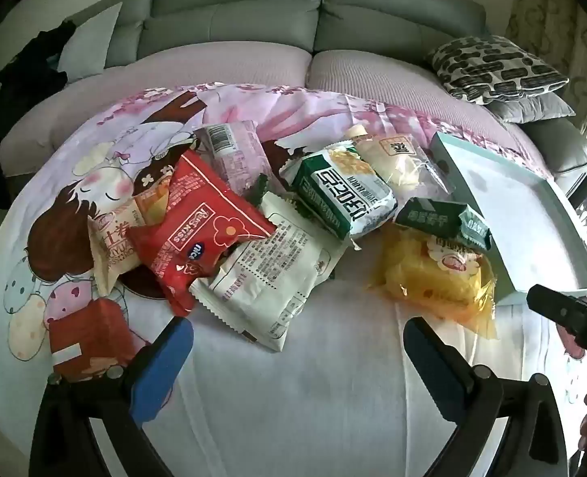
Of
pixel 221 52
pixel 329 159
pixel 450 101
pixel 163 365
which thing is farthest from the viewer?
pixel 221 52

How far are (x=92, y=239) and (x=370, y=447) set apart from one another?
0.785 feet

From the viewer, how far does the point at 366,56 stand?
0.628 metres

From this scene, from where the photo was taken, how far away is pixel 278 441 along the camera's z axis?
0.104 meters

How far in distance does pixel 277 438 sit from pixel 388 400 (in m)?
0.069

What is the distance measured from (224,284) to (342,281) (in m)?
0.080

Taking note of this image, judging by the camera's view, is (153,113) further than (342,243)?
Yes

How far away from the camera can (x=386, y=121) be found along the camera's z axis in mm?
323

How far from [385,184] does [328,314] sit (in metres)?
0.096

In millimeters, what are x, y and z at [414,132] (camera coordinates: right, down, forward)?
(173, -154, 307)

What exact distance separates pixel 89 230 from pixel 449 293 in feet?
0.861

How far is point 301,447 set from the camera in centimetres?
10.3

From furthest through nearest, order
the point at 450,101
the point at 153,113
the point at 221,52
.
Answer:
the point at 221,52, the point at 450,101, the point at 153,113

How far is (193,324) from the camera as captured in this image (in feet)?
0.467

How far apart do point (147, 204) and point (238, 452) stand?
16.9 cm

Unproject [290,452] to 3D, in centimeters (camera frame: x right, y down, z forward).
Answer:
(-0.2, 11.8, 10.0)

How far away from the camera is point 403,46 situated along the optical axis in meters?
0.667

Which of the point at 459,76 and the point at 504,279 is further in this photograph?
the point at 459,76

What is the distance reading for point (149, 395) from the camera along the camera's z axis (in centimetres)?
5.9

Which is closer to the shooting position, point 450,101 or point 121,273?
point 121,273

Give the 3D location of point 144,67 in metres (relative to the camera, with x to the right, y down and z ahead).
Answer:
(-0.458, -0.532, 0.527)

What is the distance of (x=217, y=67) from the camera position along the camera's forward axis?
0.471 m

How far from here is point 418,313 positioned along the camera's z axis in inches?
6.12
